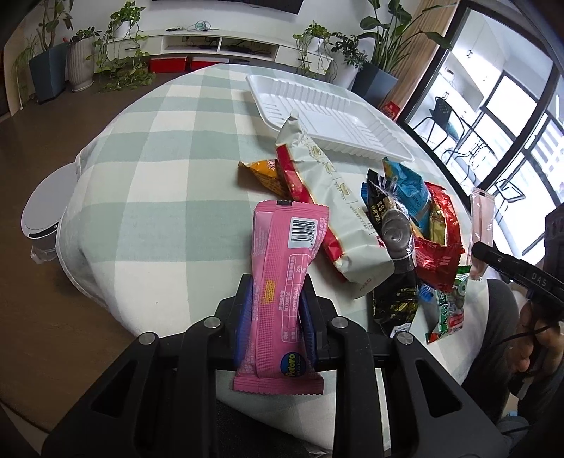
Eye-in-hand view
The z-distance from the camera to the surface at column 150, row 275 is 14 centimeters.
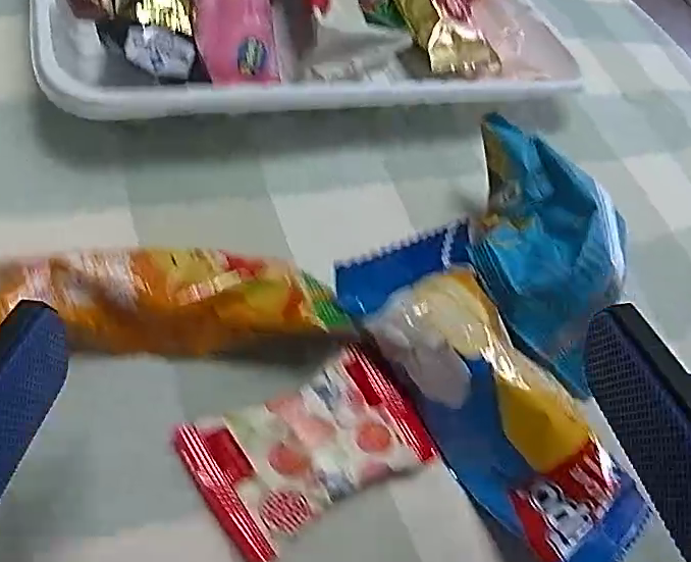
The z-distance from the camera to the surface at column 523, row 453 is 20 centimeters.
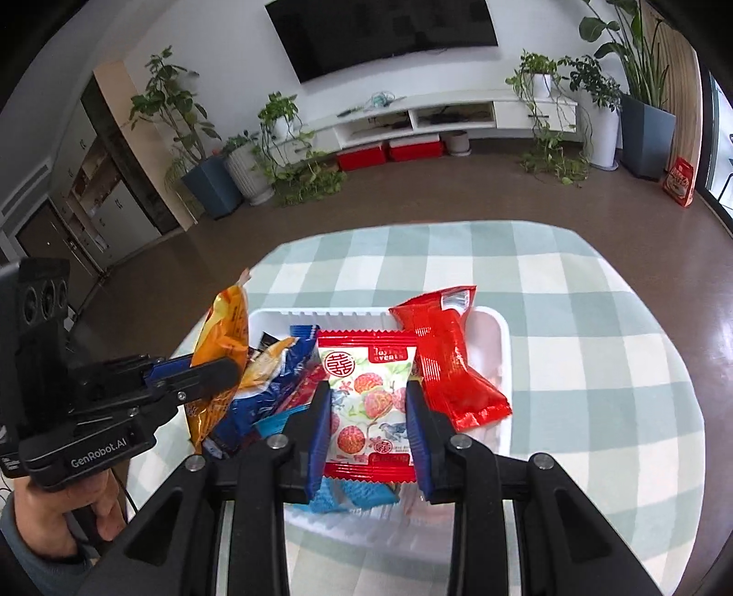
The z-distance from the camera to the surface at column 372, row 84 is 148 centimeters.
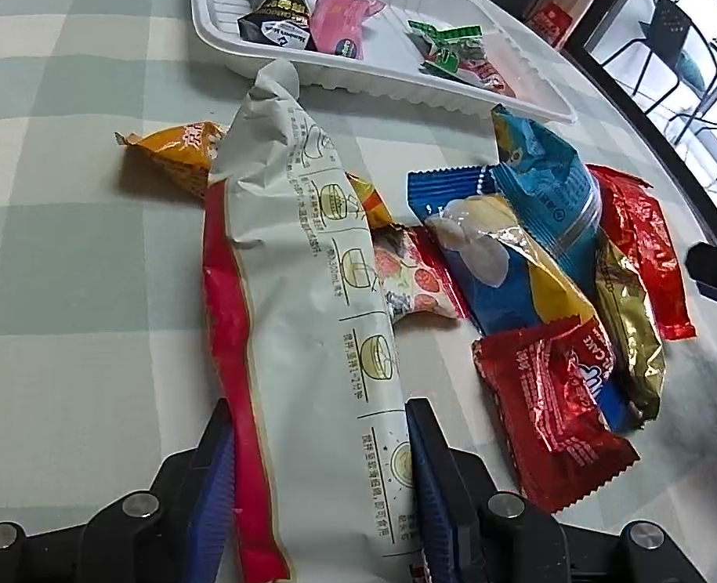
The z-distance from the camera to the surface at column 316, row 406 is 11 centimeters.
